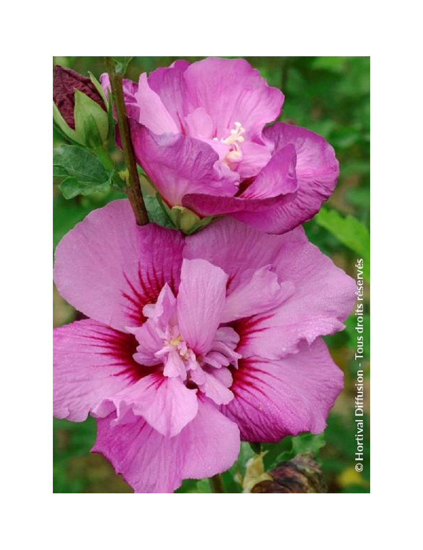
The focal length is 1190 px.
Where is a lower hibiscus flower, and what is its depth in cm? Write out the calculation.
Location: (194, 341)
Endpoints: (55, 350), (341, 328)
Size in the image = sqrt((341 - 55)^2 + (350 - 328)^2) = 287 px
Physical size: about 9.4 cm
Distance from the camera = focal length * physical size / size in the image = 1190 * 9.4 / 287 = 39.0 cm
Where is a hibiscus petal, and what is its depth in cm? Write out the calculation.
Location: (291, 266)
Endpoints: (205, 228), (340, 329)
Size in the image = sqrt((340 - 205)^2 + (329 - 228)^2) = 169 px
Physical size: about 5.5 cm
Distance from the camera = focal length * physical size / size in the image = 1190 * 5.5 / 169 = 38.7 cm
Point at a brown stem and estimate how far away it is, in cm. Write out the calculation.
Location: (127, 144)
Endpoints: (111, 57), (142, 224)
Size in the image = sqrt((142 - 111)^2 + (224 - 57)^2) = 170 px
Physical size: about 5.4 cm
Distance from the camera = focal length * physical size / size in the image = 1190 * 5.4 / 170 = 37.8 cm
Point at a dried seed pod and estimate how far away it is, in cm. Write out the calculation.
Location: (295, 477)
Endpoints: (251, 489), (321, 471)
Size in the image = sqrt((321 - 251)^2 + (489 - 471)^2) = 72 px
Physical size: about 2.7 cm
Distance from the camera = focal length * physical size / size in the image = 1190 * 2.7 / 72 = 44.6 cm
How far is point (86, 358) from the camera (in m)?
0.385
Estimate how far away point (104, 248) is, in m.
0.387
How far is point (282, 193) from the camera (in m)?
0.365
